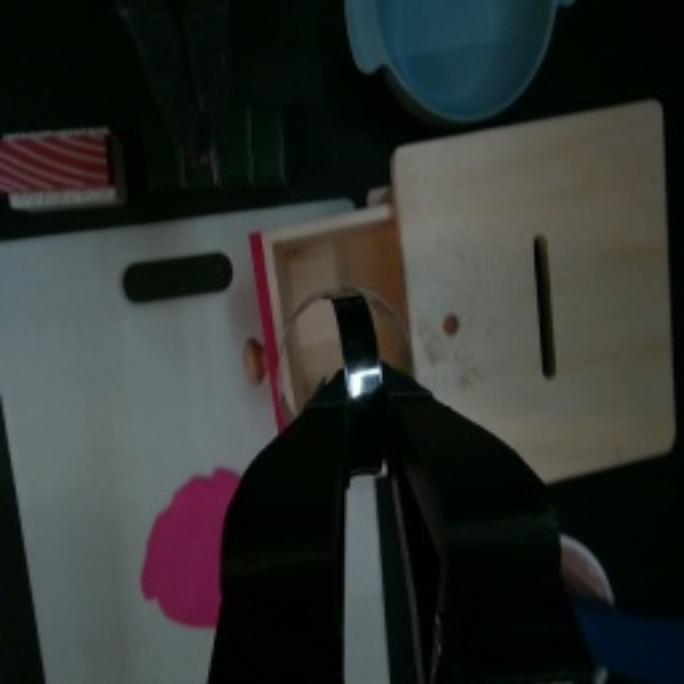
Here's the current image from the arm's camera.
Guess how far the dough at pixel (193, 535) is from the lens. (in mm) Answer in a sentence. -> The dough at pixel (193, 535) is at a depth of 328 mm.
The open drawer at pixel (327, 279) closer than 600 mm to the lens? -> yes
How far away from the viewer does the surface at (428, 68) sit? (in mm) Answer in a sentence. -> Along the camera's viewing axis, the surface at (428, 68) is 305 mm out.
Tell me the distance from the viewpoint to the surface at (166, 161). (in mm) Answer in a sentence. -> The depth of the surface at (166, 161) is 274 mm.
Could you tell me how far apart the open drawer at pixel (327, 279) and the dough at pixel (193, 535) really are? (in mm) Answer in a sentence. -> As the crow flies, the open drawer at pixel (327, 279) to the dough at pixel (193, 535) is 184 mm.
Is the surface at (65, 150) less than 190 mm from the camera? -> no
If I drew a straight line from the surface at (428, 68) to the surface at (65, 150), how long would it be? (in mm) Answer in a sentence. -> Between the surface at (428, 68) and the surface at (65, 150), the distance is 255 mm.
Tell me the distance from the viewpoint to the surface at (172, 148). (in mm) Answer in a sentence. -> The distance between the lens and the surface at (172, 148) is 274 mm.
